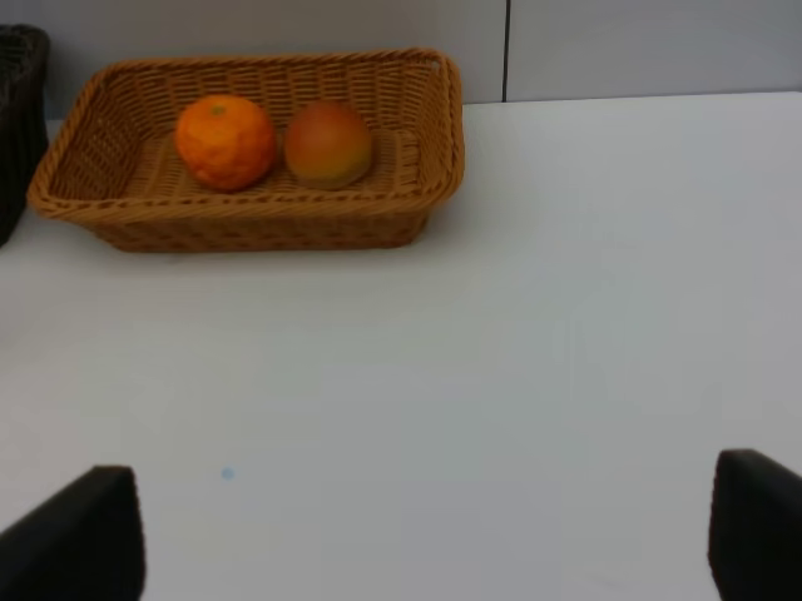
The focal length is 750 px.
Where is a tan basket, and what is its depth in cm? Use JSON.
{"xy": [252, 226], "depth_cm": 53.1}
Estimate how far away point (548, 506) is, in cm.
41.3
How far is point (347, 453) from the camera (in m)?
0.444
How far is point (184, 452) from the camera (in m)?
0.452
